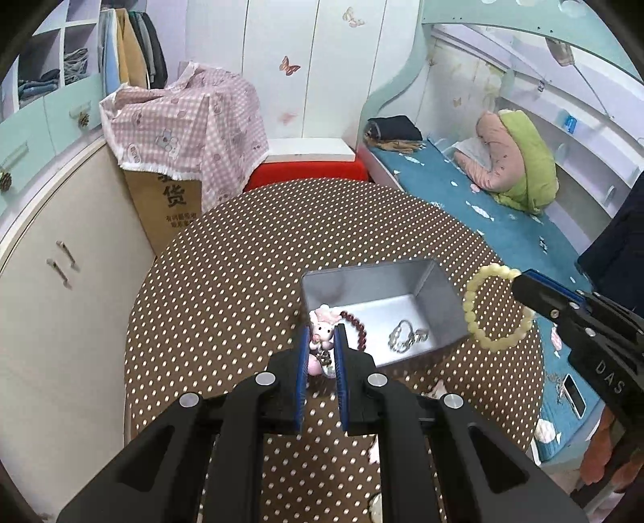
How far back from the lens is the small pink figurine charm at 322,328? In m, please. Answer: 0.129 meters.
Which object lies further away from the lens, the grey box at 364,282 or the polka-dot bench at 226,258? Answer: The polka-dot bench.
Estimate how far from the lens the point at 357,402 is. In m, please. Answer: 0.069 meters.
